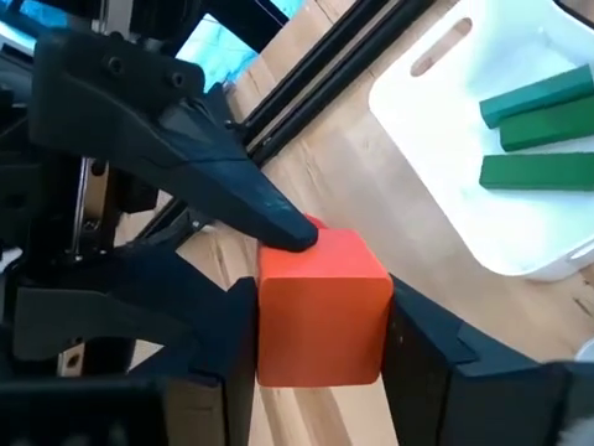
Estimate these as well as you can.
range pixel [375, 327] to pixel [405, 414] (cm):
1.9
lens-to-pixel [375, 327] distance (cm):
9.2
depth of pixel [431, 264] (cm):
34.9
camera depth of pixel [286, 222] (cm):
11.1
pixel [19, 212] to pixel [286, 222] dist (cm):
9.7
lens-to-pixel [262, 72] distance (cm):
56.8
